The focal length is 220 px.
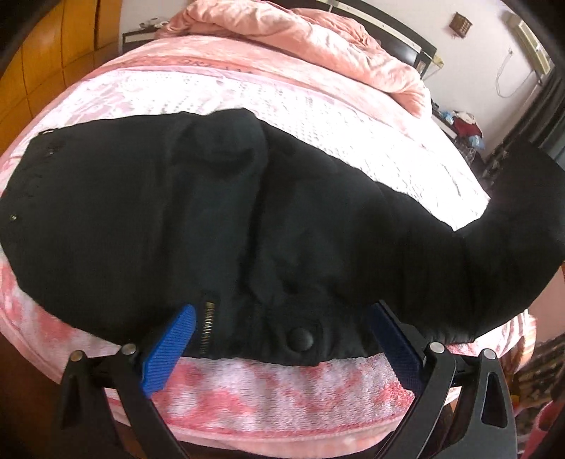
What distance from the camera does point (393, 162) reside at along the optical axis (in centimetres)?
37.5

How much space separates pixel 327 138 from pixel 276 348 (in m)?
0.323

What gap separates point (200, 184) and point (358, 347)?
17.5cm

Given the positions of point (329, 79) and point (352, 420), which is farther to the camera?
point (329, 79)

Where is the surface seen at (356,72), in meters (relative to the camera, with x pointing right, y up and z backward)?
(0.301, 0.686, -0.652)

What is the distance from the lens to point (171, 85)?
0.301 m

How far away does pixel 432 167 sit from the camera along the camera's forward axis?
0.454 meters

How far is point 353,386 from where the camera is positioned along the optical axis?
0.149 m

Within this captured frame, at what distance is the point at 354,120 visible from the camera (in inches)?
16.25

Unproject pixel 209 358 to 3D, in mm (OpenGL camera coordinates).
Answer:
(-53, -86, -136)

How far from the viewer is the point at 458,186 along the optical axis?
1.521 feet

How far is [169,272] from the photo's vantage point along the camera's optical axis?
0.129 meters

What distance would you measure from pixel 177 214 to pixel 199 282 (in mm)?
51

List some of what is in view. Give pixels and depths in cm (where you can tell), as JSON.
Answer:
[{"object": "snap button", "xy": [300, 339]}, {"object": "bed", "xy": [275, 395], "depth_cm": 13.3}]

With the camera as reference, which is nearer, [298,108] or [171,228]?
[171,228]

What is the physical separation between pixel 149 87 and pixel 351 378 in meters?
0.534

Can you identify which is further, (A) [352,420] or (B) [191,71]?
(B) [191,71]

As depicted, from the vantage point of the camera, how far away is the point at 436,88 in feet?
4.179
